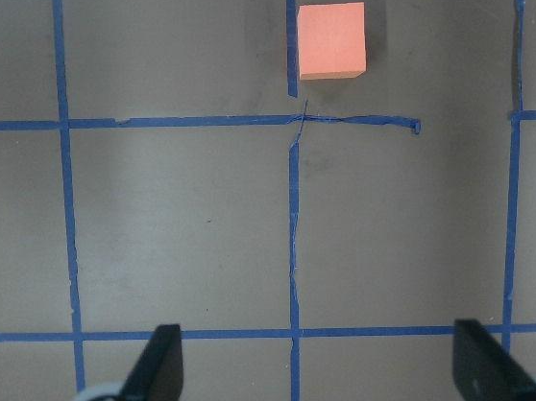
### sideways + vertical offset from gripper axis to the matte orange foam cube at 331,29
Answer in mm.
31 millimeters to the right, 161 millimeters up.

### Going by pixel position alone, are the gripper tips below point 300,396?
No.

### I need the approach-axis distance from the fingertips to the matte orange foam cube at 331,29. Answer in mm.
About 262 millimeters.

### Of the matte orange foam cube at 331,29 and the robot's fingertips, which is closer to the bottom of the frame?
The robot's fingertips.

